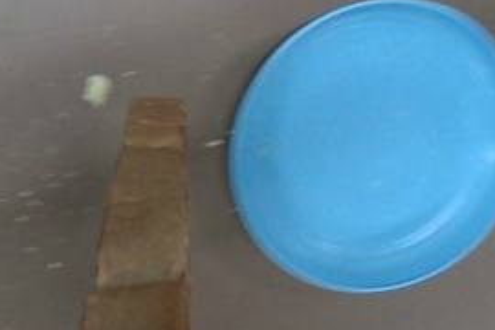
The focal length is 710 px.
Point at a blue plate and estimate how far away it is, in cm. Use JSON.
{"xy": [378, 147], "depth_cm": 48.1}
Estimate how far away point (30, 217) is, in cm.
47.0
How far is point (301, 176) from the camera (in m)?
0.479
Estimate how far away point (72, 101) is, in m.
0.454
